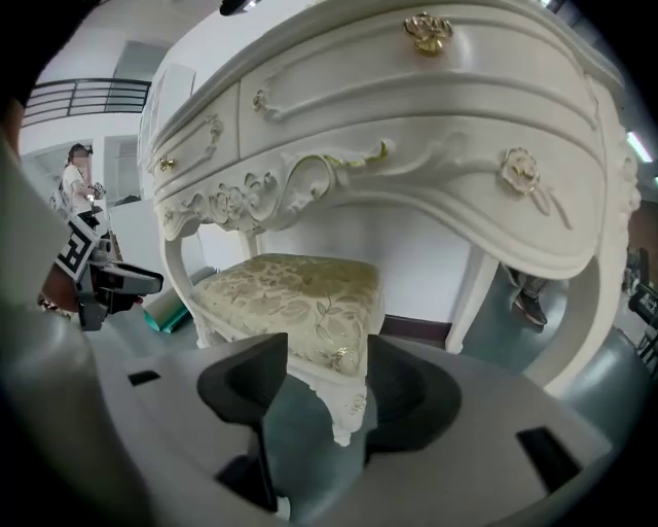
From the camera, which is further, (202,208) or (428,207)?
(202,208)

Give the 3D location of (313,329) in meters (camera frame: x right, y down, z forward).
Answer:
(-0.018, 0.076, 0.164)

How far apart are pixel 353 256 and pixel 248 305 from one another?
0.443 meters

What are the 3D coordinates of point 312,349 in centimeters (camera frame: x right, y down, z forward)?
(-1.8, 9.4, 15.2)

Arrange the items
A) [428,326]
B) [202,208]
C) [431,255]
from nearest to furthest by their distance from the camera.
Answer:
[202,208]
[431,255]
[428,326]

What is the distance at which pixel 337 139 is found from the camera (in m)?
0.098

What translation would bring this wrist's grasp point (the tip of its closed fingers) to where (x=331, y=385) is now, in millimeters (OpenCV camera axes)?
(10, 88, 43)

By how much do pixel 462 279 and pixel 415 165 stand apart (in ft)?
1.873

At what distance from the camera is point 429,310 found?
0.539m

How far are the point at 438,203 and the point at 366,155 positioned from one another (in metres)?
0.056

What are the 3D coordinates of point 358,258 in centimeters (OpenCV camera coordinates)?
(11.1, -1.0, 57.9)

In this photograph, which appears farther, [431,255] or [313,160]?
[431,255]

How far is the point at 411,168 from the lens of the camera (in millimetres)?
80

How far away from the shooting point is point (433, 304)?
0.522 m

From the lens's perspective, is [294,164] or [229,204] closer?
[294,164]

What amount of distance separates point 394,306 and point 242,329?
57.1 cm

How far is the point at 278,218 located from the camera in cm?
14.7

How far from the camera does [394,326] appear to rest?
24.33 inches

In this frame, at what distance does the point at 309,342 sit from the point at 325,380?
0.159ft

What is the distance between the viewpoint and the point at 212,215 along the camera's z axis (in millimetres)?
189

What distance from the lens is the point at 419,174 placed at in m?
0.079

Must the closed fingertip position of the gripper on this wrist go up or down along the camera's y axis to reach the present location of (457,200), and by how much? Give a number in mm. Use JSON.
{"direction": "up", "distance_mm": 90}

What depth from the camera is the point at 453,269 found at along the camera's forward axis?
45.1 cm

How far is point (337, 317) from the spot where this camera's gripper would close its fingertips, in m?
0.075

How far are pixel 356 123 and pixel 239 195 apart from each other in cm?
13.8

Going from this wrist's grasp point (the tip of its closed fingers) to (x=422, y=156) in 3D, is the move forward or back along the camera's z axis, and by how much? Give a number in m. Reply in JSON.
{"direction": "back", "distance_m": 0.032}

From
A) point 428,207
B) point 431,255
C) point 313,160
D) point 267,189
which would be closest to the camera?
point 428,207
